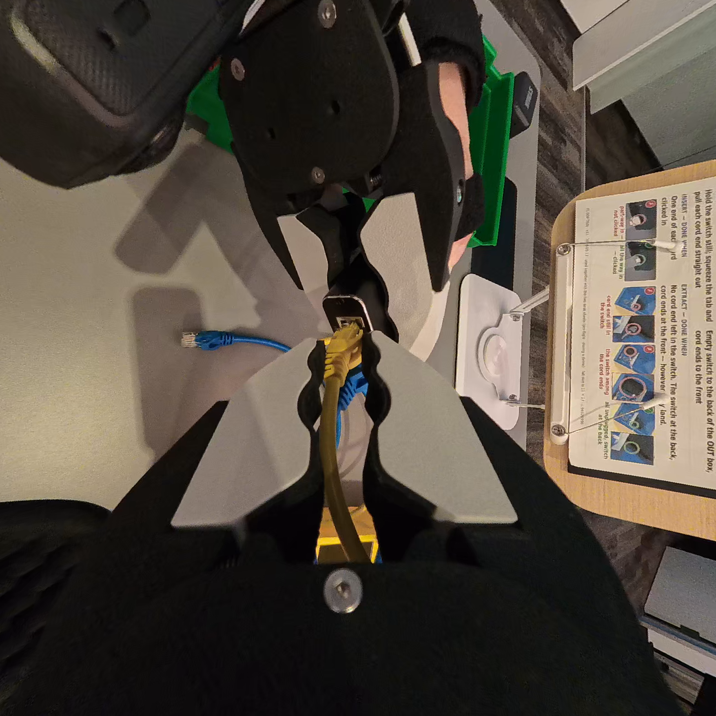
[request] For this image, determine the depth of the blue plug @ [206, 339]. Report lengths in centimetres. No need to be exact. Tell me briefly.
[reply] The depth at the blue plug @ [206, 339] is 26 centimetres.
[request] The switch @ [348, 313] further away than the instruction sheet @ [655, 330]?
[reply] no
[request] Report the depth value at point [435, 94]. Report lengths in centimetres. No need to be exact. Tell me briefly.
[reply] Along the camera's viewing axis, point [435, 94] is 10 centimetres out.
[request] What's the depth of the green bin @ [490, 147] in this frame? Report lengths in centimetres. No need to be exact. Answer in a sentence.
[reply] The z-distance from the camera to the green bin @ [490, 147] is 38 centimetres.
[request] What's the distance between the green bin @ [490, 147] and the switch @ [348, 313]? Report lengths in centimetres. No need to be exact. Answer in a sentence.
[reply] Taking depth into account, the green bin @ [490, 147] and the switch @ [348, 313] are 36 centimetres apart.
